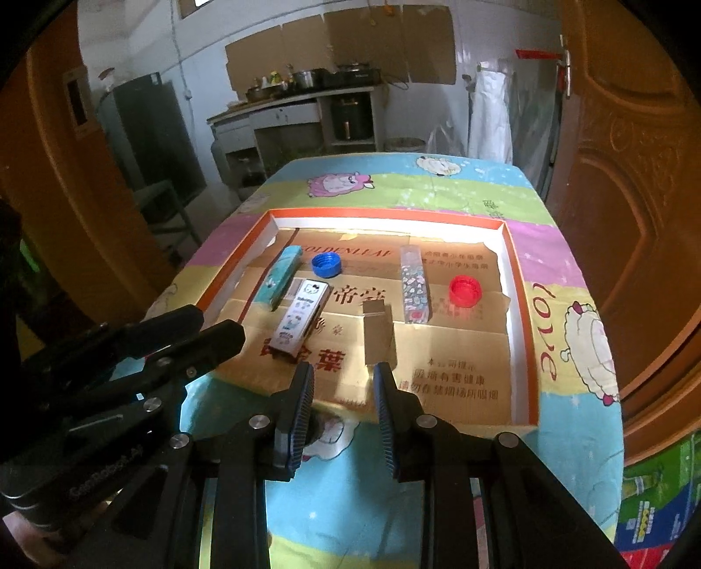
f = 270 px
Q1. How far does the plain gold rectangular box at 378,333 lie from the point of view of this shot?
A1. About 0.204 metres.

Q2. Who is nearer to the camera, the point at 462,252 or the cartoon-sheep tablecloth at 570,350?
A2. The cartoon-sheep tablecloth at 570,350 is closer.

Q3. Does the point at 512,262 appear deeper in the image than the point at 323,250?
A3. Nope

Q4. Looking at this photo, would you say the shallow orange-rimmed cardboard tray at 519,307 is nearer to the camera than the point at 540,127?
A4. Yep

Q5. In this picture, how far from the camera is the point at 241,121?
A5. About 1.432 metres from the camera.

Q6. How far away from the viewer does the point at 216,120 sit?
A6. About 1.426 metres from the camera.

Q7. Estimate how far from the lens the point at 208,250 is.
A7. Estimated at 0.356 metres.

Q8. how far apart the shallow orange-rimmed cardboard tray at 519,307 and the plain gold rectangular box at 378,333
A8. About 0.125 metres apart.

